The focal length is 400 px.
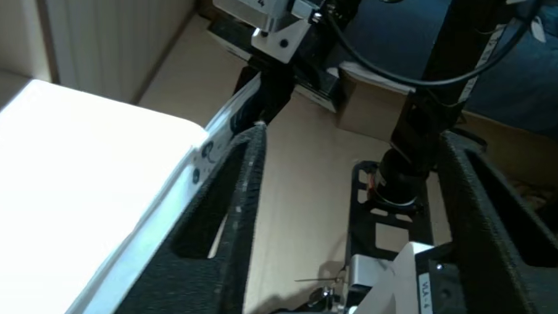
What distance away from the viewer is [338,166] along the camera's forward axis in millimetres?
1570

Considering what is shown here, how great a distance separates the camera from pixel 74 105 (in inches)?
18.56

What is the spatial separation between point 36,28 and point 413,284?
45.4 centimetres

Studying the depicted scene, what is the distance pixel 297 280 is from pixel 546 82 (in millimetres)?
1073

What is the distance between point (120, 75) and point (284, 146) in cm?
62.4

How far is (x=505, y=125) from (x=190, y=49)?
4.490ft

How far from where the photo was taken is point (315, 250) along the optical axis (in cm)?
130.1

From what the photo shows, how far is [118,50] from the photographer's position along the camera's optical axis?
4.131 ft

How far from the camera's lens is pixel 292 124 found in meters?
1.67

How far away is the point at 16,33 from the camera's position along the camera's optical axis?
0.44 metres

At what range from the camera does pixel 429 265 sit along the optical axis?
1.168 feet

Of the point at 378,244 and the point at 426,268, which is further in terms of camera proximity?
the point at 378,244

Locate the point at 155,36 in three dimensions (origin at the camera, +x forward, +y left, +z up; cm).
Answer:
(157.3, 46.4, 46.0)

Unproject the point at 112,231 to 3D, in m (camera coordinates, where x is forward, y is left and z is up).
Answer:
(0.380, 0.150, -0.067)

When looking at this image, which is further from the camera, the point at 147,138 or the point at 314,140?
the point at 314,140

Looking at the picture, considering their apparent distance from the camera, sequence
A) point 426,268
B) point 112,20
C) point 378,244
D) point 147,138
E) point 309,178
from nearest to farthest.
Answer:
point 426,268
point 147,138
point 378,244
point 112,20
point 309,178

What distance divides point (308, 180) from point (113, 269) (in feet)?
3.81

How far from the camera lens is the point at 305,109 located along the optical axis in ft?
5.71

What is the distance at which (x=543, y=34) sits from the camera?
1406mm

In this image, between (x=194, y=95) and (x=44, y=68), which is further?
(x=194, y=95)

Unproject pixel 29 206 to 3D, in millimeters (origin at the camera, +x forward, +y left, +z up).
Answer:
(379, 221, -44)

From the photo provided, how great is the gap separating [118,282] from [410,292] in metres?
0.26

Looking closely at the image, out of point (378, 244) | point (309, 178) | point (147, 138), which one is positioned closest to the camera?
point (147, 138)
